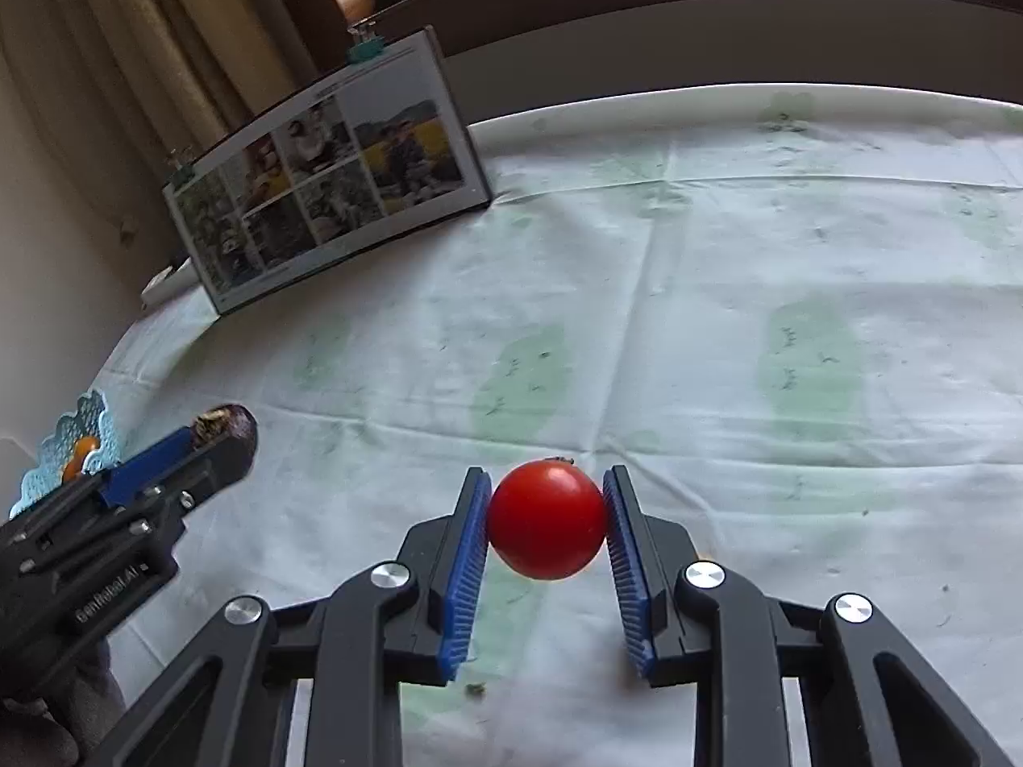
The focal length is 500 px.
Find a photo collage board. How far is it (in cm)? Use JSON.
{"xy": [360, 159], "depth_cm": 33.4}
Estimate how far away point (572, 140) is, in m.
0.370
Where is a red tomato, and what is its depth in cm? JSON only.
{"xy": [544, 512], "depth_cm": 10.6}
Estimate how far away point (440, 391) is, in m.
0.234
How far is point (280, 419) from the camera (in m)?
0.262
